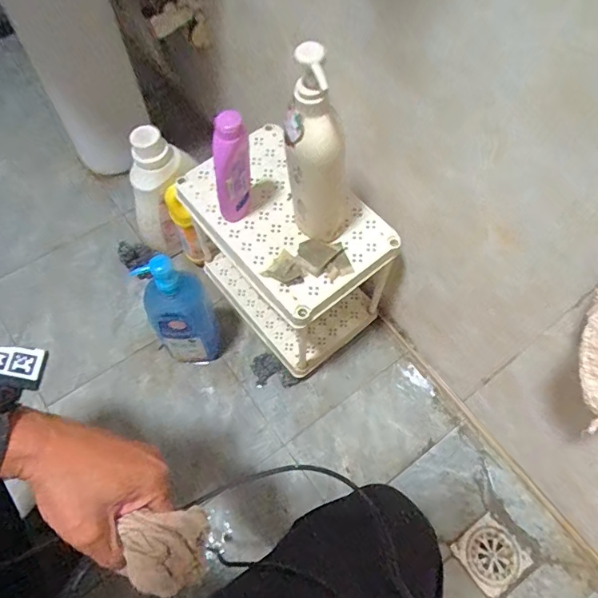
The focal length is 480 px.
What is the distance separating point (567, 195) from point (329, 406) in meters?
0.556

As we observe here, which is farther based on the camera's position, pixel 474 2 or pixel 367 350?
pixel 367 350

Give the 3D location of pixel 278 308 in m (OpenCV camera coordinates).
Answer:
(-0.028, 0.012, 0.645)

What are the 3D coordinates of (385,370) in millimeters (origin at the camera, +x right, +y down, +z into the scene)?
(163, 135, 896)

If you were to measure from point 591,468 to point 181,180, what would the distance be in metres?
0.701

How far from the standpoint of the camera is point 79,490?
338 mm

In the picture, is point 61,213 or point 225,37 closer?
point 225,37

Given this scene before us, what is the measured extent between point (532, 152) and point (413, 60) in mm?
172

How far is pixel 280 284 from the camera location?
0.637m

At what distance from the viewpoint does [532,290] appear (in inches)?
22.09

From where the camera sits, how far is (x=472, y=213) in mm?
558

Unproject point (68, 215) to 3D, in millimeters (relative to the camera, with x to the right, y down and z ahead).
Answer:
(-512, -186, 1056)

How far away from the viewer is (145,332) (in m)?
0.924

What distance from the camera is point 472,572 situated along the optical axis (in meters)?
0.758

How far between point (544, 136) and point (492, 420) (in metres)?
0.523

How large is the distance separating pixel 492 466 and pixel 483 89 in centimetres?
64.2

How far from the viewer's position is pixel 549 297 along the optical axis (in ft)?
1.779

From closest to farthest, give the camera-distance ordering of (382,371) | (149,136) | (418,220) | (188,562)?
(188,562) → (418,220) → (149,136) → (382,371)

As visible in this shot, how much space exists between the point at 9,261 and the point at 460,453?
98.4 cm

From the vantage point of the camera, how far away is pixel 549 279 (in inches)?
20.91

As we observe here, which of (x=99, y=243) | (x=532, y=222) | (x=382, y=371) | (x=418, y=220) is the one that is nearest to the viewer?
(x=532, y=222)

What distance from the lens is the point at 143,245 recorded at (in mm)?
1008

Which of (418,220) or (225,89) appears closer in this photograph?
(418,220)
